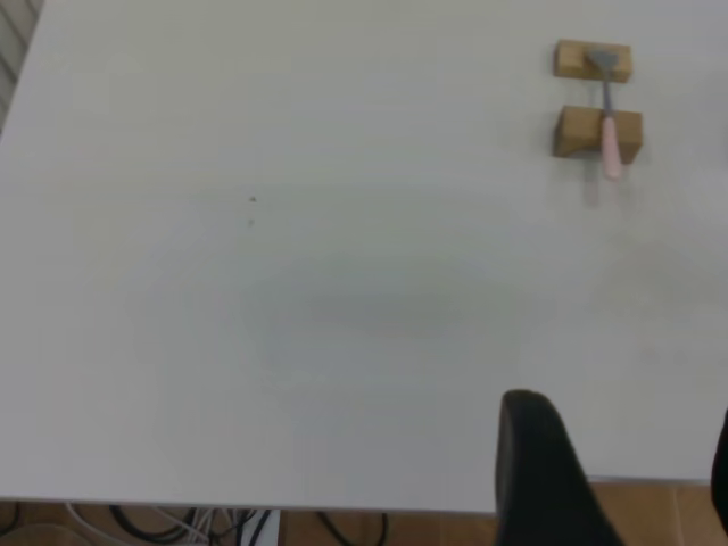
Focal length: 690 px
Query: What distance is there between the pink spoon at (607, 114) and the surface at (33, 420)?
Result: 47.9 cm.
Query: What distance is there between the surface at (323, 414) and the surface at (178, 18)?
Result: 40.2 cm.
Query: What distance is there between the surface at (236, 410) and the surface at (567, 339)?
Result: 24.2 cm.
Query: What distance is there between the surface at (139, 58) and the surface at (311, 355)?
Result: 32.7 cm.
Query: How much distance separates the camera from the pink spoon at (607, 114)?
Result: 54.7 cm.
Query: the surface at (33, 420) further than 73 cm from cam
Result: Nope.
